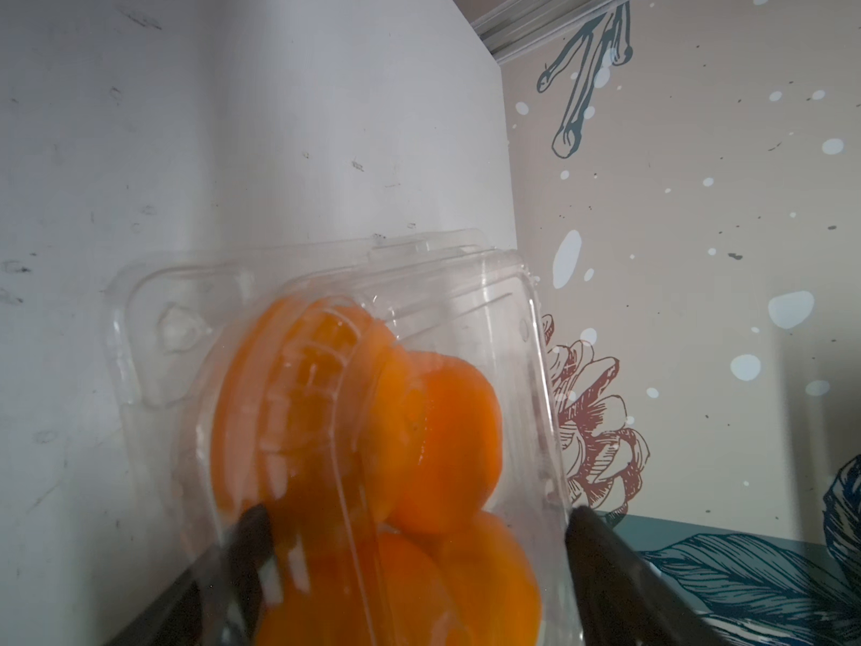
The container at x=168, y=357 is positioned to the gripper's left.
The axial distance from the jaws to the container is 0.043 metres.
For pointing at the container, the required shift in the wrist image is up.
